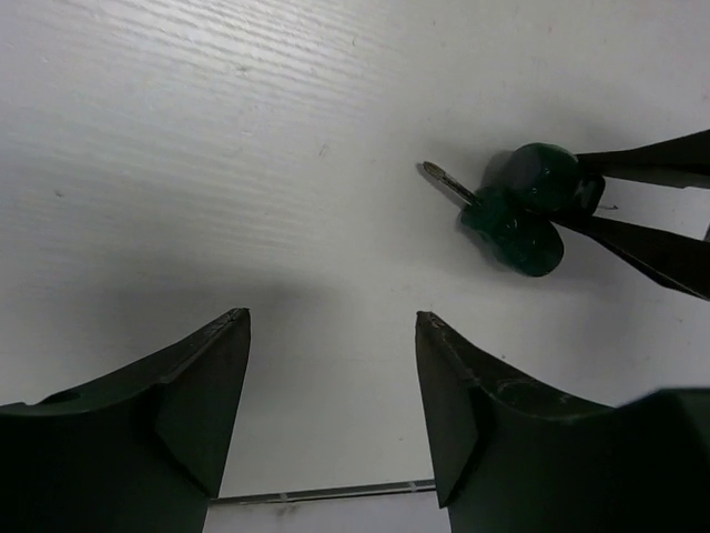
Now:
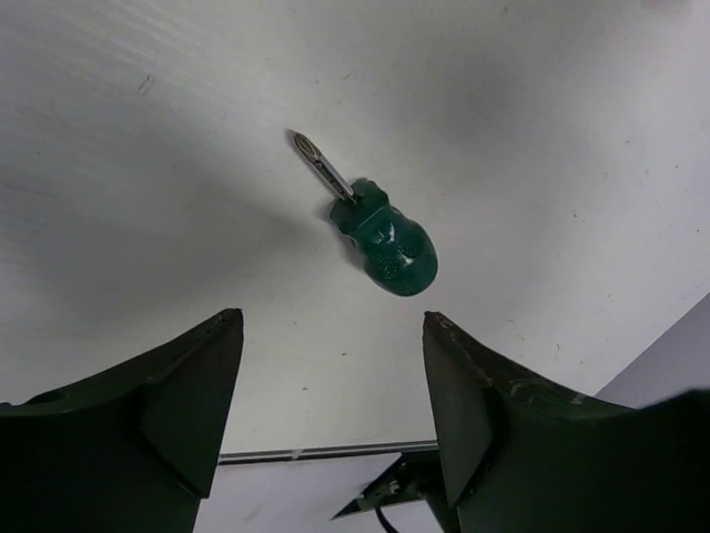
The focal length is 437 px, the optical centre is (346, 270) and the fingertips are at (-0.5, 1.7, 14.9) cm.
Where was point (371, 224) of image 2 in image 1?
[495, 217]
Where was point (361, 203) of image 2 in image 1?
[484, 204]
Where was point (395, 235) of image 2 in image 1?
[518, 224]
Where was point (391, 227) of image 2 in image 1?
[514, 219]
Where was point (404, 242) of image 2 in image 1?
[526, 226]
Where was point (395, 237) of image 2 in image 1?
[518, 225]
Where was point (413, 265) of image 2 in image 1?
[539, 246]
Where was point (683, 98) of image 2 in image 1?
out of view
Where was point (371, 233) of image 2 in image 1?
[497, 225]
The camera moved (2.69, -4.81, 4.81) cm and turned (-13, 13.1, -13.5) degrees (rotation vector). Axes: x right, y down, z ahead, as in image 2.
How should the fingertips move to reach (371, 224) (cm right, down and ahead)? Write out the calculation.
Match in image 1: (495, 217)
Lens distortion: small
With the camera's turn undone = (495, 217) rotated by (13, -13.1, 13.5) degrees = (414, 143)
Disparity in y = 143 - 224 = -81 px
Pixels from centre = 143 - 270 = -127 px
Depth = (focal length × move down - pixels from centre × move ahead) / disparity = (437 × (-4.81) - (-127) × 4.81) / (-81) = (-2101.97 - (-610.87)) / (-81) = -1491.1 / (-81) = 18.4 cm
Right of the camera = (x - centre x) × depth / focal length = (371 - 346) × 18.4 / 437 = 1.1 cm
Down from the camera = (y - centre y) × depth / focal length = (224 - 270) × 18.4 / 437 = -1.9 cm
Offset = (right, down, depth) - fingertips = (1.1, -1.9, 18.4) - (-0.5, 1.7, 14.9) = (1.6, -3.6, 3.5) cm
Would the fingertips close on that exact spot? no
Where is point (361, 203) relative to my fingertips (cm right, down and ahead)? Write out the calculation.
Match in image 1: (484, 204)
Lens distortion: small
With the camera's turn undone = (484, 204) rotated by (13, -13.1, 13.5) degrees = (408, 127)
Disparity in y = 127 - 203 = -76 px
Pixels from centre = 127 - 270 = -143 px
Depth = (focal length × move down - pixels from centre × move ahead) / disparity = (437 × (-4.81) - (-143) × 4.81) / (-76) = (-2101.97 - (-687.83)) / (-76) = -1414.14 / (-76) = 18.6 cm
Right of the camera = (x - centre x) × depth / focal length = (361 - 346) × 18.6 / 437 = 0.6 cm
Down from the camera = (y - centre y) × depth / focal length = (203 - 270) × 18.6 / 437 = -2.9 cm
Offset = (right, down, depth) - fingertips = (0.6, -2.9, 18.6) - (-0.5, 1.7, 14.9) = (1.1, -4.6, 3.7) cm
Would the fingertips close on that exact spot? no
